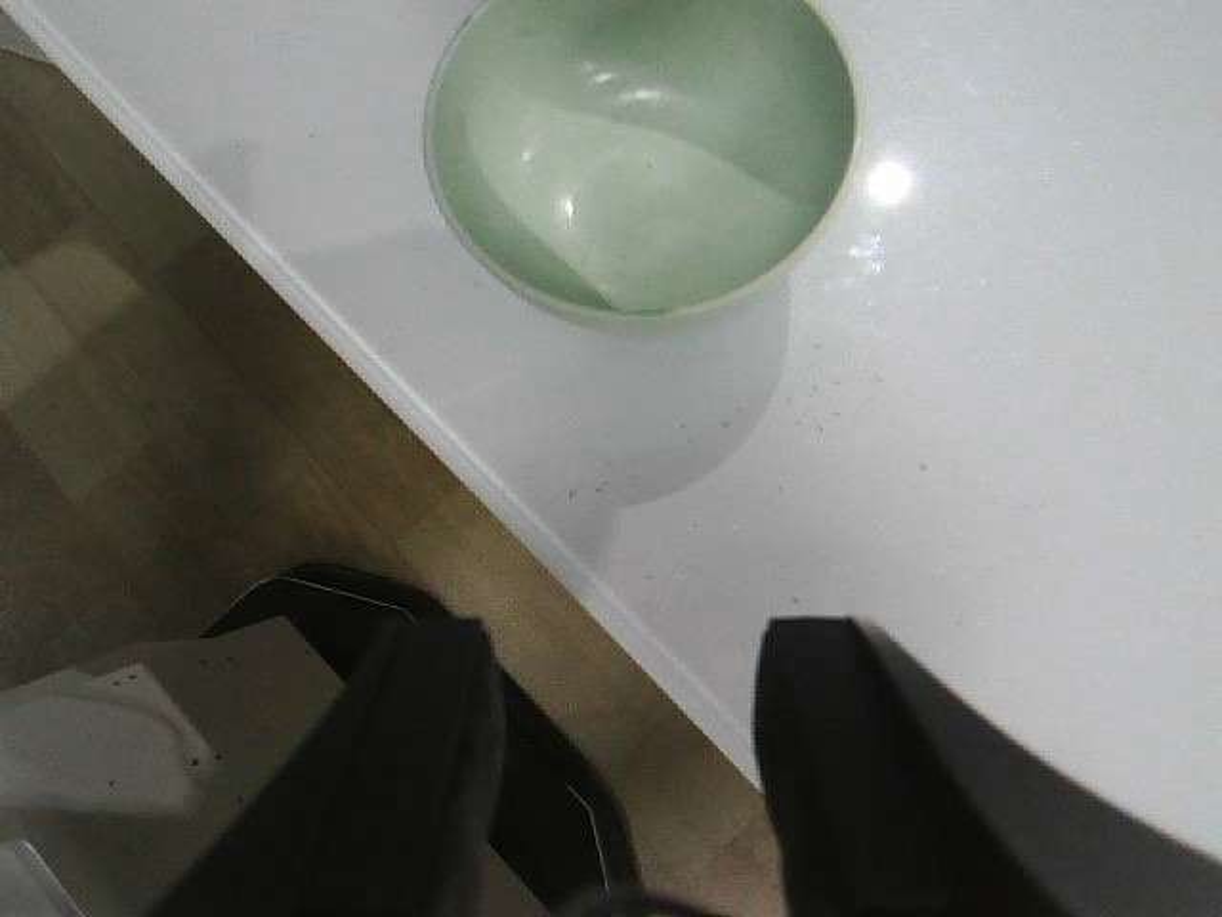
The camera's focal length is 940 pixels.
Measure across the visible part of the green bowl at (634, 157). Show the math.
Real size ~ 12.7 cm
Opposite edges: (426, 157), (848, 157)
Size in pixels = 848 - 426 = 422 px
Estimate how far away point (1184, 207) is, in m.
0.33
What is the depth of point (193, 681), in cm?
77.3
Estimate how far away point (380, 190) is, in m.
0.36
